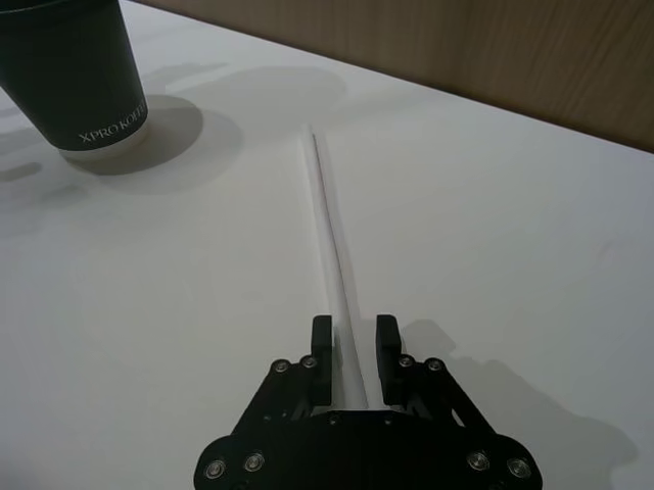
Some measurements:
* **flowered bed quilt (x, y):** not in view
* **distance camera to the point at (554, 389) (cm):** 17.1
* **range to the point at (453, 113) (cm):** 30.4
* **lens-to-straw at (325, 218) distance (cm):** 23.4
